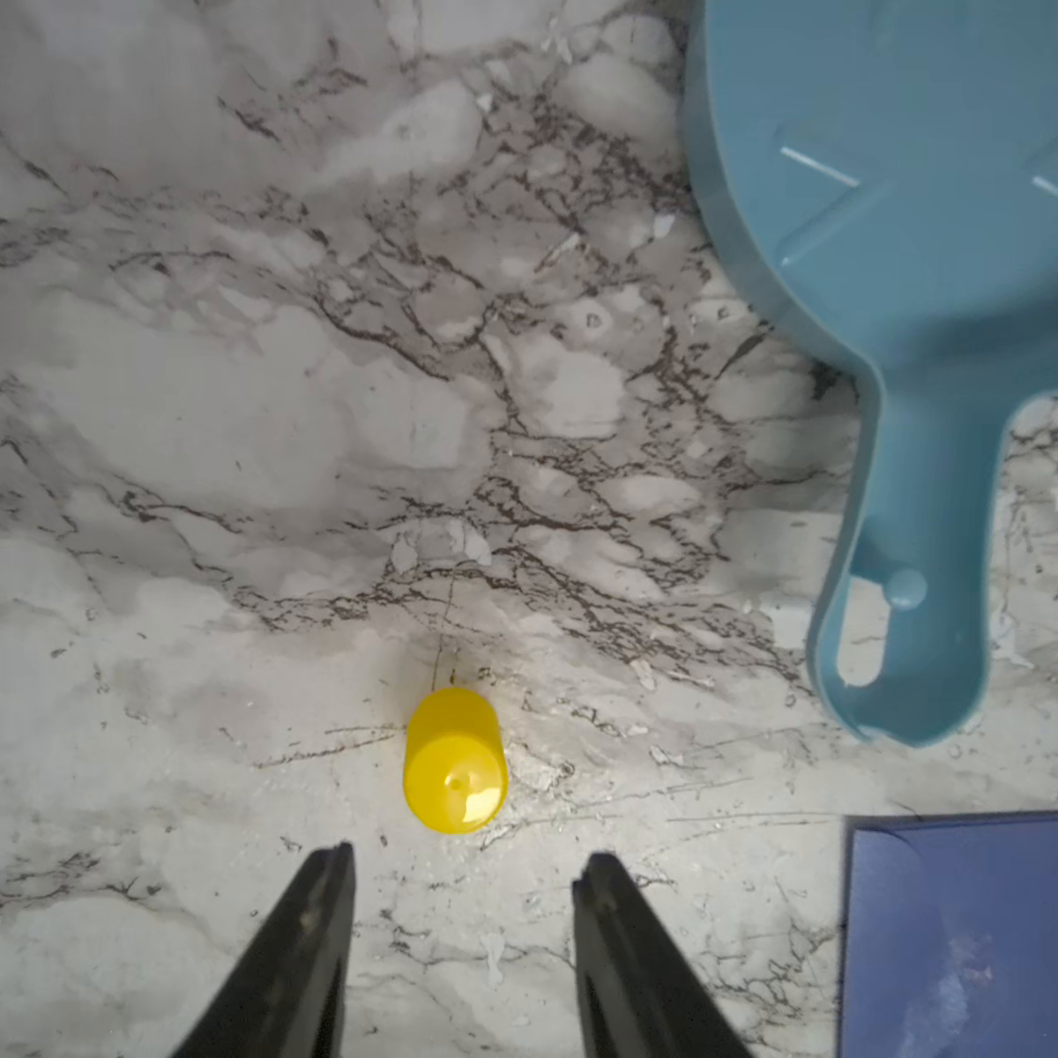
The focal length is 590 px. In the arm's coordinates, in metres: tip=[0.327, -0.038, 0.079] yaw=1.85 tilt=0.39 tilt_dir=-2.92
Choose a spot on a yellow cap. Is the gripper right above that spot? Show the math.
Yellow cap: at (454, 762)
Going straight down, the gripper lands at: (450, 755)
Offset right in the image ≈ 0.000 m
Offset up in the image ≈ -0.002 m
Image right, in the arm's axes = (cos(yaw), sin(yaw)) = (cos(1.85), sin(1.85)) = (-0.276, 0.961)
Image up, in the arm's axes = (-sin(yaw), cos(yaw)) = (-0.961, -0.276)
Move = offset right × image right + offset up × image up = 0.000 × (-0.276, 0.961) + (-0.002) × (-0.961, -0.276) = (0.002, 0.001) m
Target = tip + move = (0.327, -0.038) + (0.002, 0.001) = (0.329, -0.037) m
Distance to move = √(0.002² + 0.001²) = 0.002 m
Lined up (within 0.02 m)? 0.002 < 0.02, so yes
